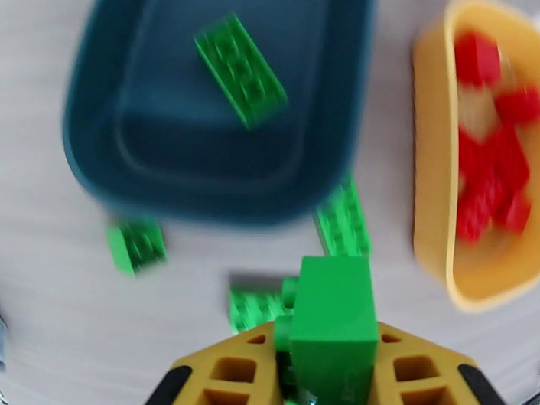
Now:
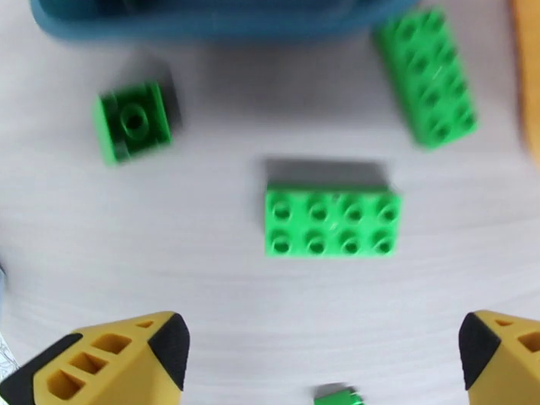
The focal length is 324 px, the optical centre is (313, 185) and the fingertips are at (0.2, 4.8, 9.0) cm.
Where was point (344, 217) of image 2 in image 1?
[280, 309]
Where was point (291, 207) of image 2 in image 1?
[246, 303]
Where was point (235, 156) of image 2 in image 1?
[208, 269]
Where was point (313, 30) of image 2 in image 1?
[261, 216]
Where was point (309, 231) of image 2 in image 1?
[257, 317]
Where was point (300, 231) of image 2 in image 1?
[252, 317]
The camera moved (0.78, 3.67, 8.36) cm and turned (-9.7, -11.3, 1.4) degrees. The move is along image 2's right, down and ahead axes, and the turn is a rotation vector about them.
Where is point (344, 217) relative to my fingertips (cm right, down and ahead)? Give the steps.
Same point in image 1: (280, 309)
Lens distortion: too large to triangulate
Depth ≈ 14.1 cm
Right of the camera = (x − centre x) × depth ÷ focal length = (344 − 313) × 14.1 ÷ 324 = 1.3 cm
Down from the camera = (y − centre y) × depth ÷ focal length = (217 − 185) × 14.1 ÷ 324 = 1.4 cm
From the fingertips = (right, down, depth) − fingertips = (1.3, 1.4, 14.1) − (0.2, 4.8, 9.0) = (1.1, -3.4, 5.1) cm
Between the fingers? no
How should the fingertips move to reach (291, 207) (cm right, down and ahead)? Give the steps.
Same point in image 1: (246, 303)
Lens distortion: too large to triangulate
Depth ≈ 13.7 cm
Right of the camera = (x − centre x) × depth ÷ focal length = (291 − 313) × 13.7 ÷ 324 = -0.9 cm
Down from the camera = (y − centre y) × depth ÷ focal length = (207 − 185) × 13.7 ÷ 324 = 0.9 cm
From the fingertips = (right, down, depth) − fingertips = (-0.9, 0.9, 13.7) − (0.2, 4.8, 9.0) = (-1.1, -3.9, 4.7) cm
Between the fingers? no
